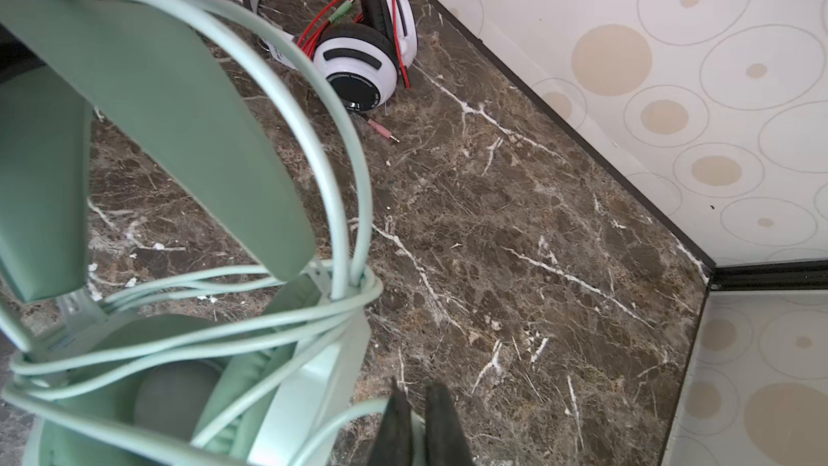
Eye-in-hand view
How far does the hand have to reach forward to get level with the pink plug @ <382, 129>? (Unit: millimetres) about 387 millimeters
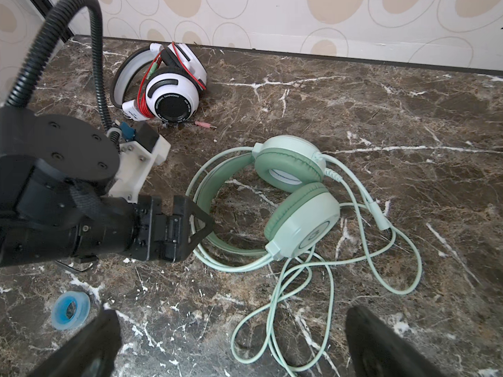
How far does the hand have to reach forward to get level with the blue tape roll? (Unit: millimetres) about 183 millimeters
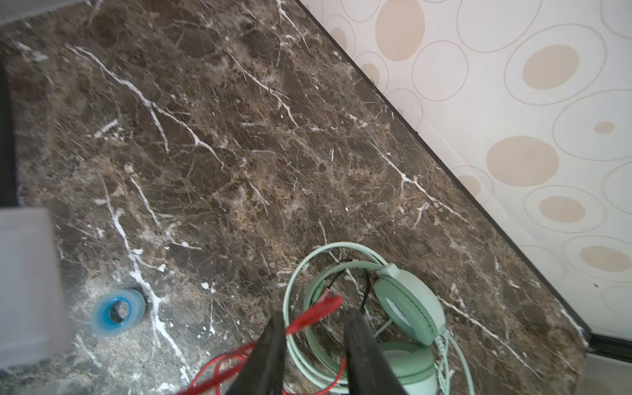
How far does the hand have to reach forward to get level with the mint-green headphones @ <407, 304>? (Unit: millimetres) about 138 millimeters
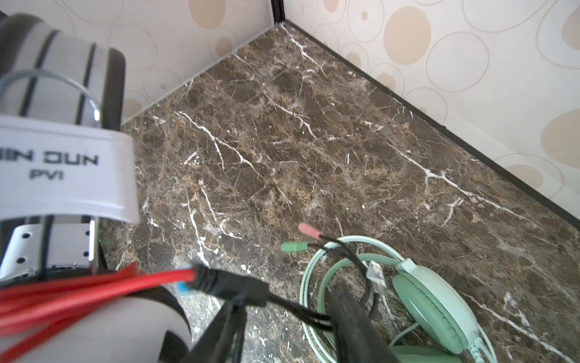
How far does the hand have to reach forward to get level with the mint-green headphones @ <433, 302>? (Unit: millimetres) about 95 millimeters
